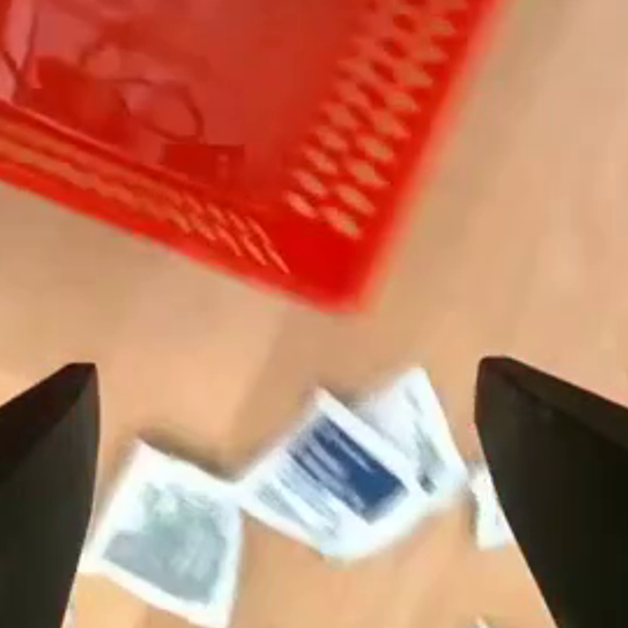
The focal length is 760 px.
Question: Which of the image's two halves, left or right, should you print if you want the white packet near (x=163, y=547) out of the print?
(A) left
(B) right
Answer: B

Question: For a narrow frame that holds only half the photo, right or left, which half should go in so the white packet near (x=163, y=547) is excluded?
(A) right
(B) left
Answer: A

